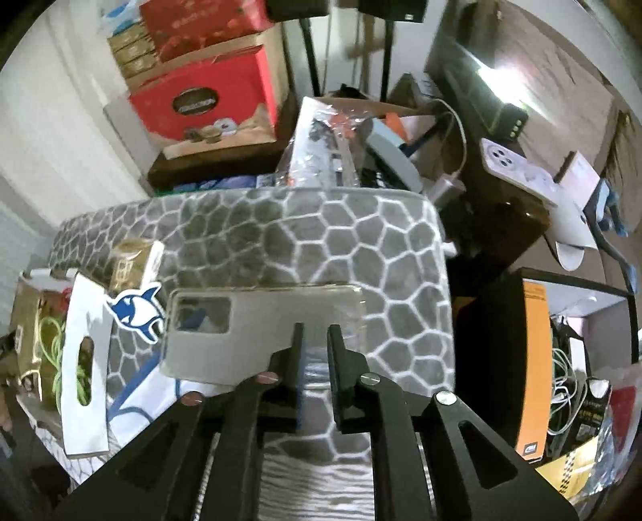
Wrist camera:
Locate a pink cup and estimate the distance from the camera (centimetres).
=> No pink cup in this image
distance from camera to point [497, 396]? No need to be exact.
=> Around 13 centimetres
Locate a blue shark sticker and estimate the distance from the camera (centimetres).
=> [137, 312], 17 centimetres
